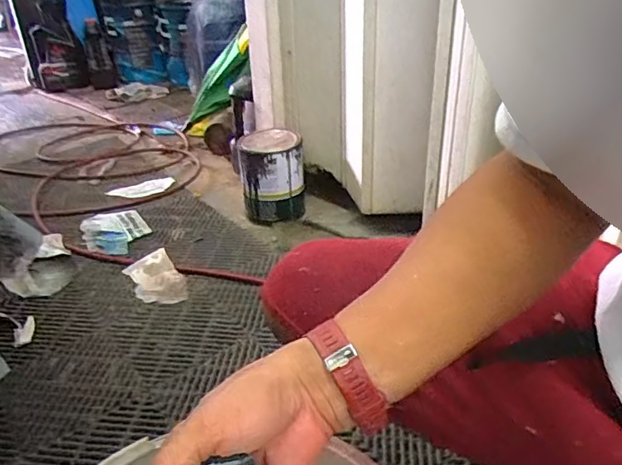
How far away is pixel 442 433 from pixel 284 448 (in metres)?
0.194

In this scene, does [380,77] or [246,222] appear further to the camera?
[246,222]

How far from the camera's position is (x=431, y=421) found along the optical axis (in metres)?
0.472

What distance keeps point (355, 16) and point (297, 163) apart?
358mm

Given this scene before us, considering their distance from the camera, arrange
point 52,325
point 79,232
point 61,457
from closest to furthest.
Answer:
point 61,457 < point 52,325 < point 79,232

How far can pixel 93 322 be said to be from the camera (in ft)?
3.373

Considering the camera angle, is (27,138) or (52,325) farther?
(27,138)

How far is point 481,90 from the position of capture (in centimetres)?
91.9

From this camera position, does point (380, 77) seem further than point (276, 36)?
No

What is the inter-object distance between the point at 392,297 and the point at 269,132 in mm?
1074

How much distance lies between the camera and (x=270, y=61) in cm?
131.9

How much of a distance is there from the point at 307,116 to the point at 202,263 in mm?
571

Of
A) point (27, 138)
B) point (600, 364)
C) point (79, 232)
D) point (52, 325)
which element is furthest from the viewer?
point (27, 138)

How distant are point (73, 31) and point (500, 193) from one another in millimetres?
2541

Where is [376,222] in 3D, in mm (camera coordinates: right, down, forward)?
(162, -24, 1311)

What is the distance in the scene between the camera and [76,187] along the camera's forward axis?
1.563 meters

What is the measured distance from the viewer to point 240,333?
99.7 centimetres

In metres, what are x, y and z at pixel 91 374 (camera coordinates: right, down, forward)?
(-0.381, 0.246, 0.918)

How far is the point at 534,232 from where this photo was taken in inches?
14.28

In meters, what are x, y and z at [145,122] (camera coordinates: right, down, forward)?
(-0.634, -0.423, 2.027)

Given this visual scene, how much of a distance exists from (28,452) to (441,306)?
2.395 feet

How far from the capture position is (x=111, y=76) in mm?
2413

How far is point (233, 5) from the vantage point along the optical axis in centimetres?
226.6
